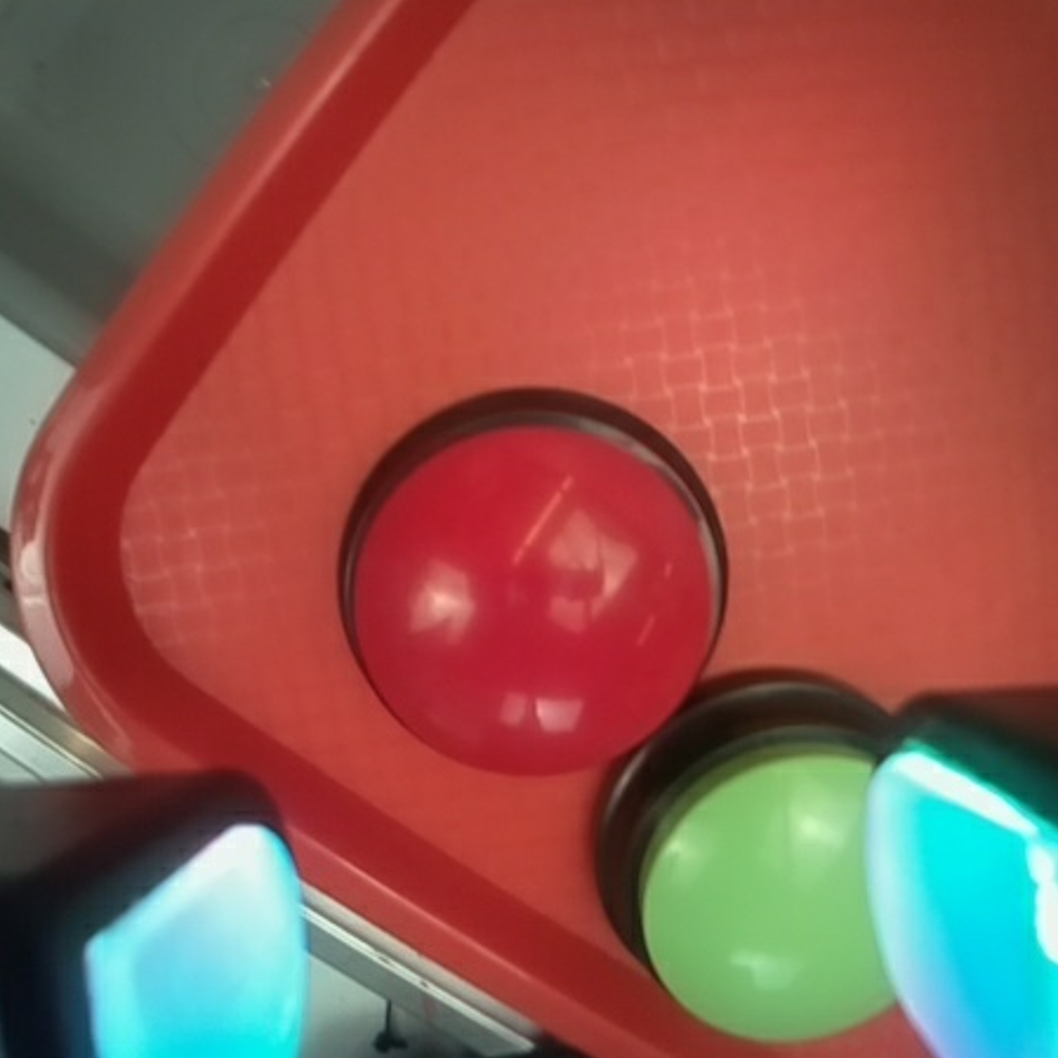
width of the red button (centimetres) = 7.4
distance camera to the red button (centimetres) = 14.8
